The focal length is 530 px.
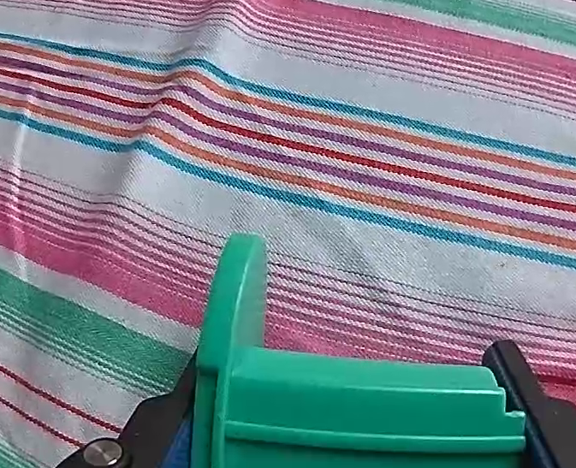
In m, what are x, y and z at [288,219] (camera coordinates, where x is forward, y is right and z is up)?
(0.134, 0.000, 0.004)

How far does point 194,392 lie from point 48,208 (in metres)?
0.082

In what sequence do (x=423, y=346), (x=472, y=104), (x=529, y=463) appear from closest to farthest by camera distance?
(x=529, y=463)
(x=423, y=346)
(x=472, y=104)

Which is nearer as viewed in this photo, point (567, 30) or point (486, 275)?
point (486, 275)

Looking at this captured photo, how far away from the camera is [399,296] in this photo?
12.3 centimetres

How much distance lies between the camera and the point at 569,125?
13.5 cm

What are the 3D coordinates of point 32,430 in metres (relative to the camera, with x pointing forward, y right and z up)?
(0.119, -0.068, -0.051)

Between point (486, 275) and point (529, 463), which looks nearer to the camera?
point (529, 463)

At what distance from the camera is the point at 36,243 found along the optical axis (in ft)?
0.455

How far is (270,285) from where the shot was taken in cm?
12.9

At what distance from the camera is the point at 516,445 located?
8.1cm

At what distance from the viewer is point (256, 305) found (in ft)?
0.363

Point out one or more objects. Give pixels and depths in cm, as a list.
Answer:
- green spool [335, 423]: 8.6 cm
- striped sheet [369, 93]: 14.5 cm

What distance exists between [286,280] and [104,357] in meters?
0.050

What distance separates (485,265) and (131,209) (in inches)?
3.68

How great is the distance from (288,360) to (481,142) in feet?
0.271

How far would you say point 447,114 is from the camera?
14.0cm

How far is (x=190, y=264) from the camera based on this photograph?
0.434ft
